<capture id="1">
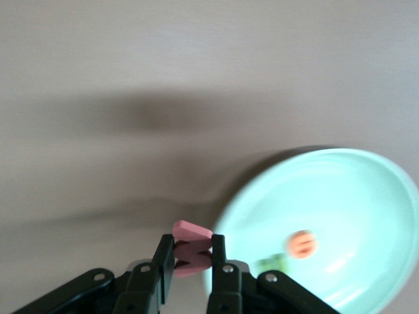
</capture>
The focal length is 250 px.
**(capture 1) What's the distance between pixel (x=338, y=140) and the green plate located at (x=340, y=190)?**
I get 0.045 m.

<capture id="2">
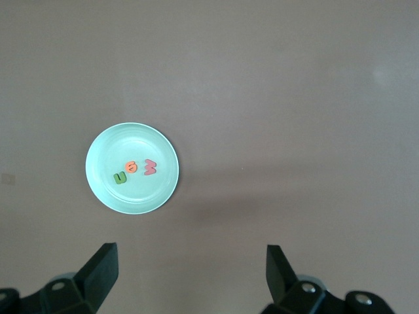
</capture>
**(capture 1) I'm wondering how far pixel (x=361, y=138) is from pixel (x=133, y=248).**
About 0.226 m apart.

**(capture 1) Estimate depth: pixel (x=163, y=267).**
Roughly 0.124 m.

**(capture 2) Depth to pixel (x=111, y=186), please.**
Looks like 0.561 m.

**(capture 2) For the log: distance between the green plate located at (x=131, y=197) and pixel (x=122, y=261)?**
Looks like 0.157 m.

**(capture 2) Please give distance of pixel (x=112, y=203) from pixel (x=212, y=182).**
They're about 0.225 m apart.

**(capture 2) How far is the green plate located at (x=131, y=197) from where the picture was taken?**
It's 0.564 m away.

